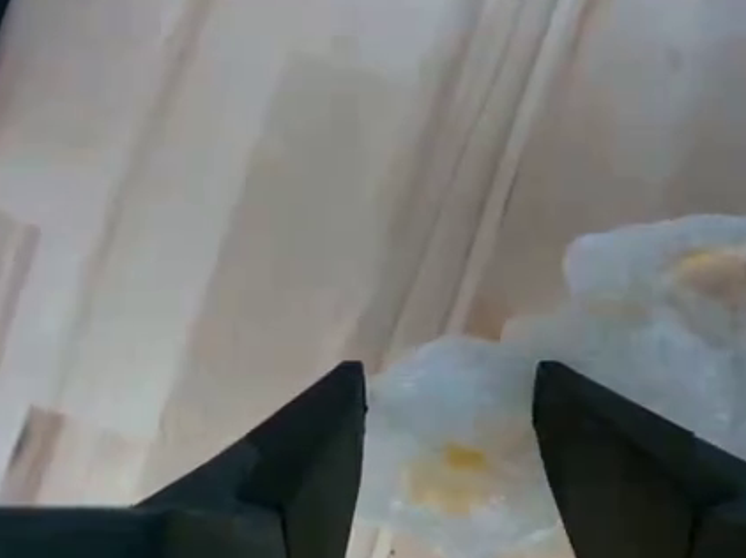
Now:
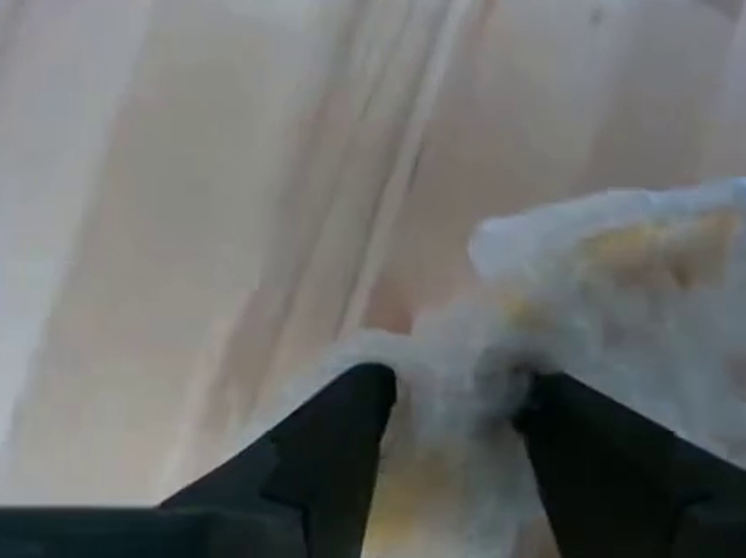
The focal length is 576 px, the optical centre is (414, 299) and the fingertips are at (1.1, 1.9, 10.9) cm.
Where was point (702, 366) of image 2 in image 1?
out of view
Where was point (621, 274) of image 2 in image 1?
[703, 287]
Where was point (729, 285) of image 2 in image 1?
out of view
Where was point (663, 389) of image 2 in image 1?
[741, 389]
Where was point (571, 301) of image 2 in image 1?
[657, 310]
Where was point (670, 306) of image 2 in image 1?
out of view
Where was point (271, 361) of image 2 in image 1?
[382, 361]
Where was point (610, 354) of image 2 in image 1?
[692, 357]
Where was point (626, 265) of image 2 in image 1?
[708, 280]
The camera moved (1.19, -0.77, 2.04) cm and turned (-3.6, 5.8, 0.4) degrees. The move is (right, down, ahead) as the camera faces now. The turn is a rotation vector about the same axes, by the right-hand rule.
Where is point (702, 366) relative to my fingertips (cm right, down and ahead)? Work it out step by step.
Match in image 1: out of view, so can't triangulate
Estimated depth: about 12.2 cm
Right of the camera = (x - centre x) * depth / focal length = (702 - 414) * 12.2 / 576 = 6.1 cm
Down from the camera = (y - centre y) * depth / focal length = (366 - 299) * 12.2 / 576 = 1.4 cm
Offset = (right, down, depth) - fingertips = (6.1, 1.4, 12.2) - (1.1, 1.9, 10.9) = (5.0, -0.5, 1.3) cm
Would the fingertips close on that exact spot? no
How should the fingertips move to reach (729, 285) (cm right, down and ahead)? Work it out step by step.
Match in image 1: out of view, so can't triangulate
Estimated depth: about 11.9 cm
Right of the camera = (x - centre x) * depth / focal length = (729 - 414) * 11.9 / 576 = 6.5 cm
Down from the camera = (y - centre y) * depth / focal length = (285 - 299) * 11.9 / 576 = -0.3 cm
Offset = (right, down, depth) - fingertips = (6.5, -0.3, 11.9) - (1.1, 1.9, 10.9) = (5.4, -2.2, 1.0) cm
Would the fingertips close on that exact spot? no
